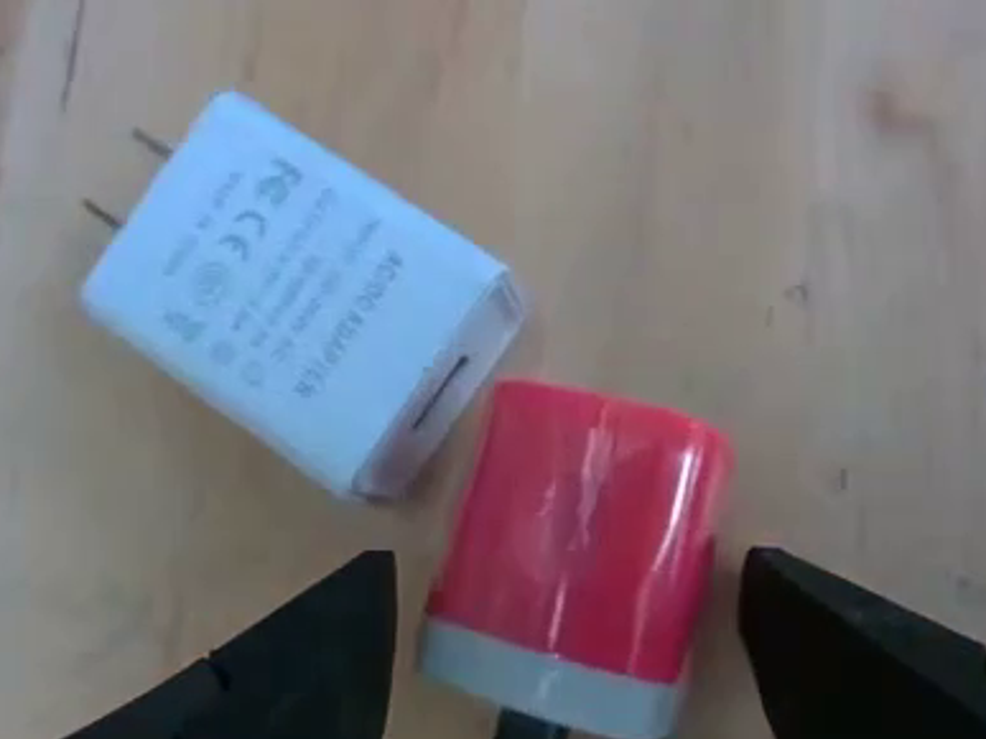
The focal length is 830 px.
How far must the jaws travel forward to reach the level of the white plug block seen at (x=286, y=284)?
0.7 centimeters

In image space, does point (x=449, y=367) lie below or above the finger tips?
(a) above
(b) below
a

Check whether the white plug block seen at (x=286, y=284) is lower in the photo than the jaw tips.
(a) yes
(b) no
b

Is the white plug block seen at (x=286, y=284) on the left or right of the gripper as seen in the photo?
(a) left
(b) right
a

